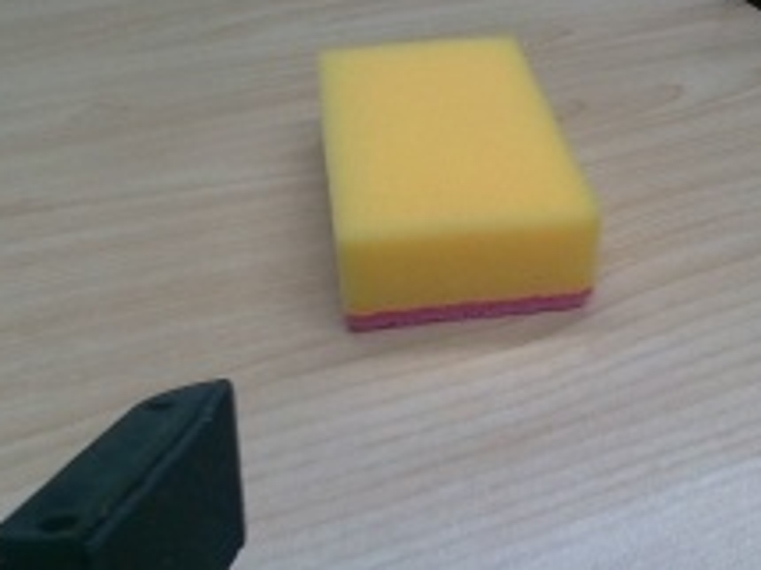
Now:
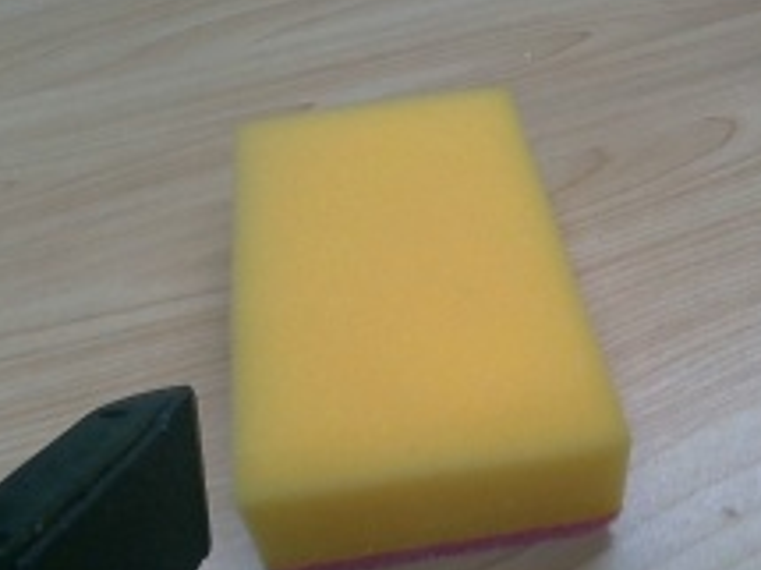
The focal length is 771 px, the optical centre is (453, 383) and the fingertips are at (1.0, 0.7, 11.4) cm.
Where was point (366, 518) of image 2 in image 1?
[419, 267]
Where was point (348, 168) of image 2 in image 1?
[403, 76]
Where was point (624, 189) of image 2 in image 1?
[598, 124]
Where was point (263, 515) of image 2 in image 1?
[349, 255]
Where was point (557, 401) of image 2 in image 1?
[550, 194]
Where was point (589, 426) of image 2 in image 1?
[572, 207]
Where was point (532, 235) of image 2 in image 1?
[536, 117]
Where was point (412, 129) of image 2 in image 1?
[448, 56]
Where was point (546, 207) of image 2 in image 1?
[546, 103]
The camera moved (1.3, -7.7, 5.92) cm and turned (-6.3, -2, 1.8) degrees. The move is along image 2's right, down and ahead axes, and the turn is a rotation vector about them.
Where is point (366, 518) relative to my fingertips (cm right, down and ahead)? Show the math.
Match in image 1: (419, 267)
Lens distortion: small
Without the rotation = (419, 267) rotated by (6.3, 2, -1.8) degrees = (440, 179)
Parallax in y = 179 - 518 = -339 px
Pixels from centre = 179 - 383 = -204 px
Depth = (focal length * move down - pixels from centre * move ahead) / parallax = (771 * (-7.7) - (-204) * 5.92) / (-339) = (-5936.7 - (-1207.68)) / (-339) = -4729.02 / (-339) = 13.9 cm
Right of the camera = (x - centre x) * depth / focal length = (366 - 453) * 13.9 / 771 = -1.6 cm
Down from the camera = (y - centre y) * depth / focal length = (518 - 383) * 13.9 / 771 = 2.4 cm
From the fingertips = (right, down, depth) - fingertips = (-1.6, 2.4, 13.9) - (1.0, 0.7, 11.4) = (-2.6, 1.7, 2.5) cm
Between the fingers? no
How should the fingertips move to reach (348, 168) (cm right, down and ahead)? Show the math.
Match in image 1: (403, 76)
Lens distortion: small
Without the rotation = (403, 76) rotated by (6.3, 2, -1.8) degrees = (417, -25)
Parallax in y = -25 - 168 = -193 px
Pixels from centre = -25 - 383 = -408 px
Depth = (focal length * move down - pixels from centre * move ahead) / parallax = (771 * (-7.7) - (-408) * 5.92) / (-193) = (-5936.7 - (-2415.36)) / (-193) = -3521.34 / (-193) = 18.2 cm
Right of the camera = (x - centre x) * depth / focal length = (348 - 453) * 18.2 / 771 = -2.5 cm
Down from the camera = (y - centre y) * depth / focal length = (168 - 383) * 18.2 / 771 = -5.1 cm
From the fingertips = (right, down, depth) - fingertips = (-2.5, -5.1, 18.2) - (1.0, 0.7, 11.4) = (-3.5, -5.8, 6.8) cm
Between the fingers? no
